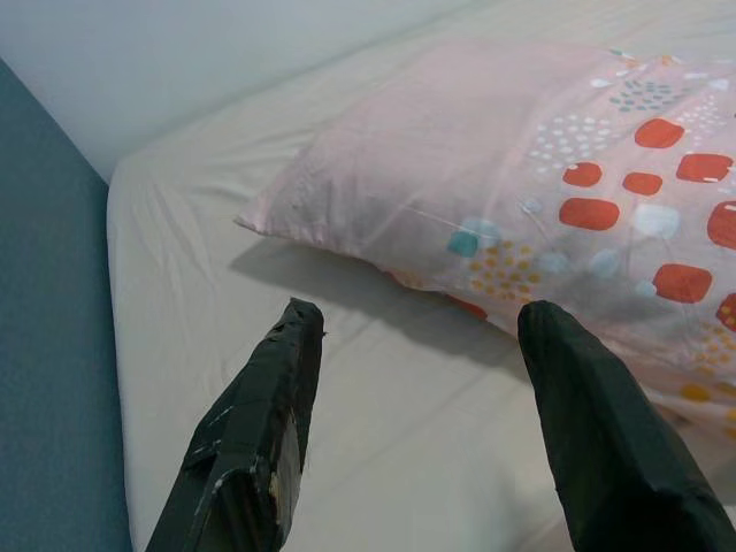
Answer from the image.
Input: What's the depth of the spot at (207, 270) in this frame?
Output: roughly 64.1 cm
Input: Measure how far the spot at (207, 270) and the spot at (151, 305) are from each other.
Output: roughly 8.4 cm
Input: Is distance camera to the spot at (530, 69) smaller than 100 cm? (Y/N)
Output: Y
